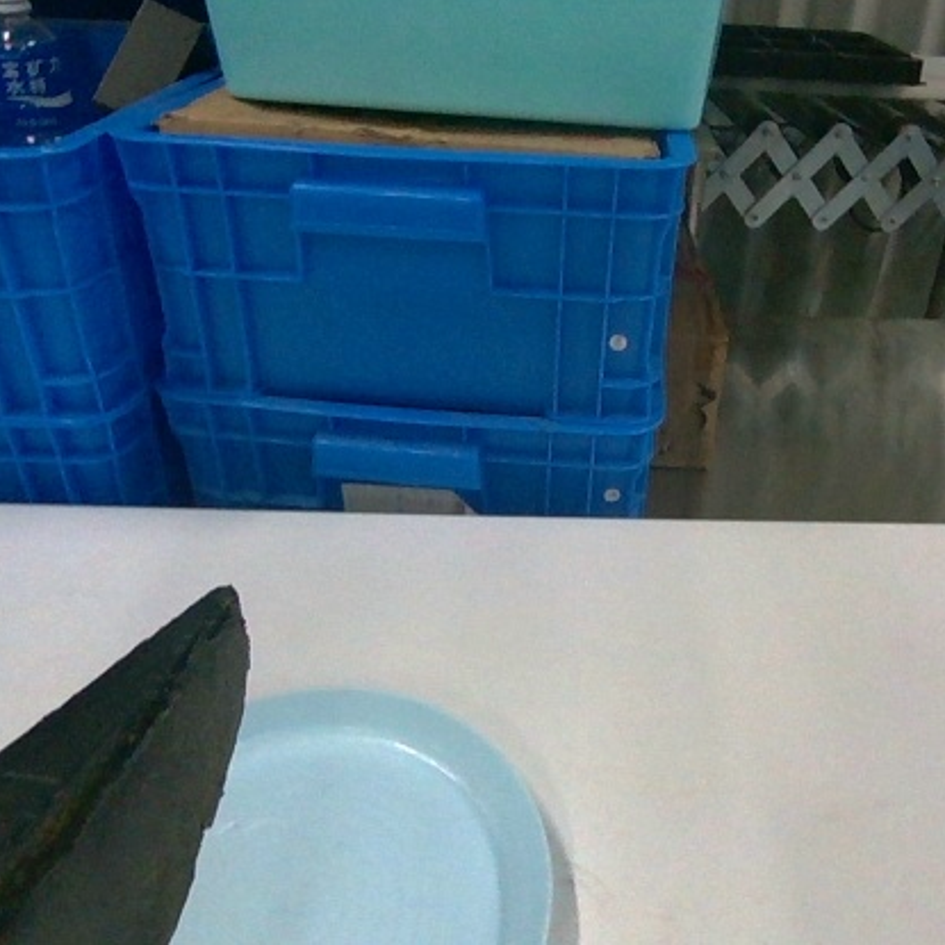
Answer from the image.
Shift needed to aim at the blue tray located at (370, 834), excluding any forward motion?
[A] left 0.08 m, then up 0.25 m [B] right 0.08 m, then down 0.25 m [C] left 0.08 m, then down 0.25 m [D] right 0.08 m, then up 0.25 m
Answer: C
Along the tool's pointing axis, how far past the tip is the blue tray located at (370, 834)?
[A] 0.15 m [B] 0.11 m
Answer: A
